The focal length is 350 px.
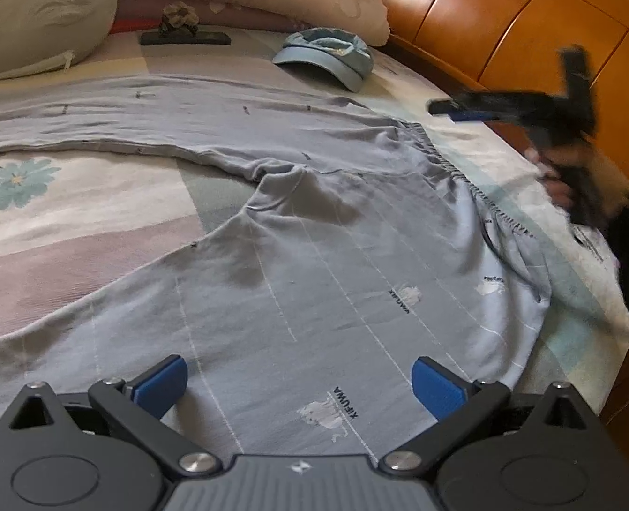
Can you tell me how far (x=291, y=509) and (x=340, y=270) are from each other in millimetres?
182

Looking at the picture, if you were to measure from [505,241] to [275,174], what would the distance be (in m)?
0.234

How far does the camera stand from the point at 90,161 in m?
0.228

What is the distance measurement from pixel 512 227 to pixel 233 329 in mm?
307

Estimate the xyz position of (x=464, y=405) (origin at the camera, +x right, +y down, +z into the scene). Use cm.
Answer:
(4.0, 3.9, 8.0)

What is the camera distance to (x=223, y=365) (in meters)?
0.156

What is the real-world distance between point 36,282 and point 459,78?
0.941 metres

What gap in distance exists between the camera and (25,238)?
0.537 ft

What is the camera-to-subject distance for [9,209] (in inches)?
6.80

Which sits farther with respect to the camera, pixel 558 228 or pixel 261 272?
pixel 558 228

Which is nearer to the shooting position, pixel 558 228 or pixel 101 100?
pixel 101 100

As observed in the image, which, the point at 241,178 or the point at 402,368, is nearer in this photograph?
the point at 402,368

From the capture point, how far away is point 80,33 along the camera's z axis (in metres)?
0.331

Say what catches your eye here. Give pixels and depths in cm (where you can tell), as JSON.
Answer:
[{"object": "grey cushion", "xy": [27, 17]}, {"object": "bed", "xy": [69, 222], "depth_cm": 18.4}, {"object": "wooden headboard", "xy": [538, 31], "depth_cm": 57.8}]

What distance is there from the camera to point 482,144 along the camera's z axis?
0.563 meters

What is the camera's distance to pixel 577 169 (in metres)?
0.256

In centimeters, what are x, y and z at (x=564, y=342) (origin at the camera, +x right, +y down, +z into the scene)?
(23.9, 7.8, 26.3)

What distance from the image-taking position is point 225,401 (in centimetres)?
14.4
